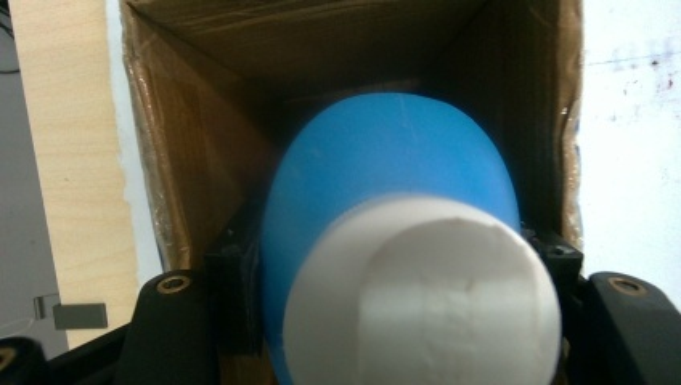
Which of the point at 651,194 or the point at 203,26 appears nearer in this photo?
the point at 203,26

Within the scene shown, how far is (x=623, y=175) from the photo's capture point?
23.2 cm

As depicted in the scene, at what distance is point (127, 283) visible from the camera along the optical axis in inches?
11.04

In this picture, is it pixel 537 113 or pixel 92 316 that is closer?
pixel 537 113

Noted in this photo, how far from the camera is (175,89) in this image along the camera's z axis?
0.09 metres

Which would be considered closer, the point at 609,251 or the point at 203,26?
the point at 203,26

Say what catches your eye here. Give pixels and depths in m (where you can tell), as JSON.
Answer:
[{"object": "open cardboard box", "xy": [199, 161], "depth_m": 0.102}, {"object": "white cap", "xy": [421, 295], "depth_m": 0.055}, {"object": "blue bottle", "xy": [386, 175]}]

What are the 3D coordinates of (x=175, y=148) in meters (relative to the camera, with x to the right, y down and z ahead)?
(-0.043, -0.012, 0.091)

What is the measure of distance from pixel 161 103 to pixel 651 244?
30.1cm

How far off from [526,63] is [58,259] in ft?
1.17

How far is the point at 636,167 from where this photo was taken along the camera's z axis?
0.759ft

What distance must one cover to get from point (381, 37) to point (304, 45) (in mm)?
28

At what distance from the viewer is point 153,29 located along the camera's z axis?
0.08 metres

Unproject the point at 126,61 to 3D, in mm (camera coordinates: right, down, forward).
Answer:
(-48, -30, 78)

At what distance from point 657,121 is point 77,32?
0.42 m

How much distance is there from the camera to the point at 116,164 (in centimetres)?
27.0

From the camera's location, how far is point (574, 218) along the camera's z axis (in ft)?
0.25

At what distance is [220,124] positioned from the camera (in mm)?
119
